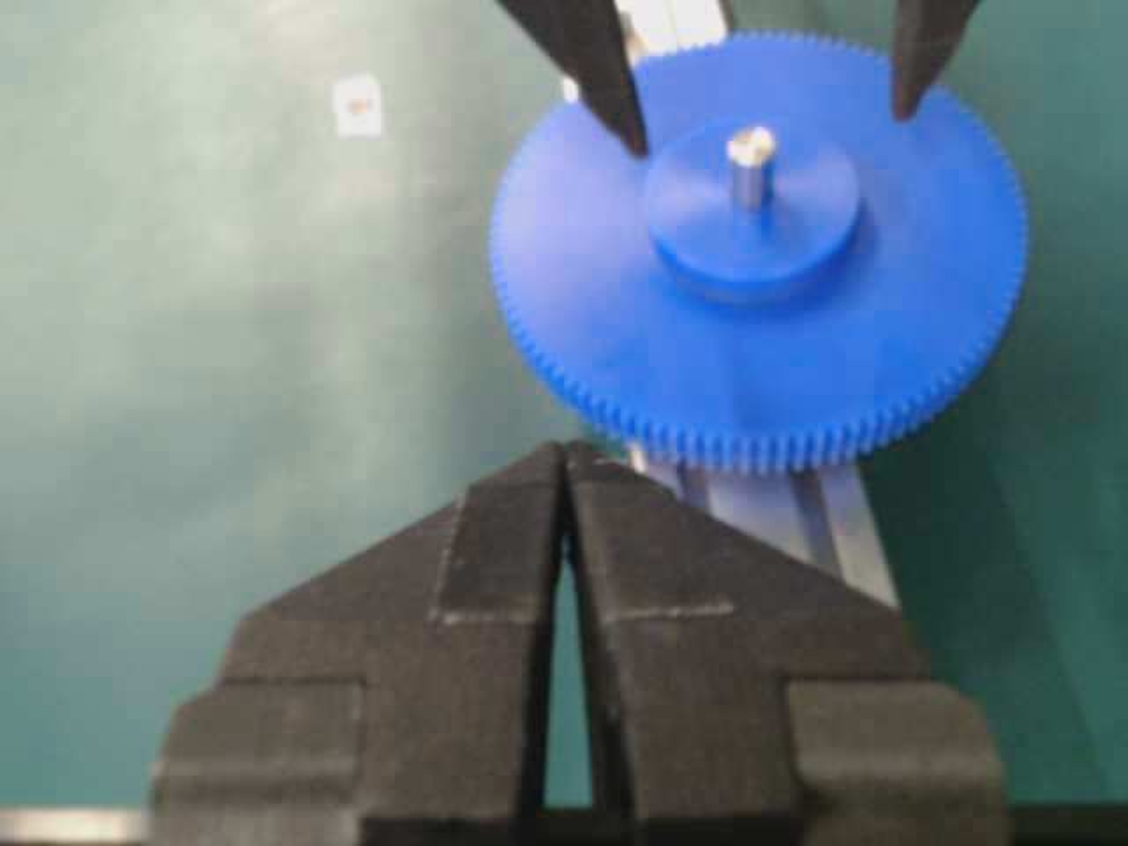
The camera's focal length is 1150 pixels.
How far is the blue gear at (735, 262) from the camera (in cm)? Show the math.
True span ≈ 14.4 cm
Endpoints: (507, 324), (1018, 187)
Apparent span = √((1018 − 507)² + (324 − 187)²) = 529 px
Distance from the camera = focal length × true span ÷ apparent span = 1150 × 14.4 ÷ 529 = 31.3 cm
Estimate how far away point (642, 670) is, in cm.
8.9
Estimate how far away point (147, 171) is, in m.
0.430
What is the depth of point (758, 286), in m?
0.298
